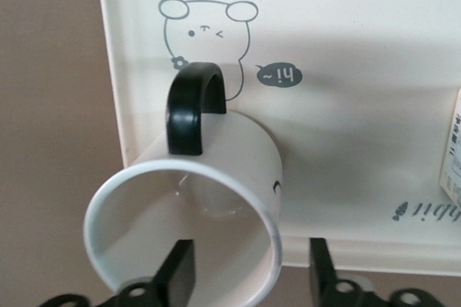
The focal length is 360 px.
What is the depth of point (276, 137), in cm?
23.6
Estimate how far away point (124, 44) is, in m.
0.219
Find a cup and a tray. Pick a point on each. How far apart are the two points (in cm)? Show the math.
Cup: at (154, 206), depth ~ 22.3 cm
Tray: at (345, 40), depth ~ 21.1 cm
Difference in the image plane ~ 15.6 cm
Depth difference = 22.3 - 21.1 = 1.2 cm
Distance = sqrt(difference in the image plane**2 + depth difference**2) = sqrt(15.6**2 + 1.2**2) = 15.6 cm
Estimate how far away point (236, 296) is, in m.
0.187
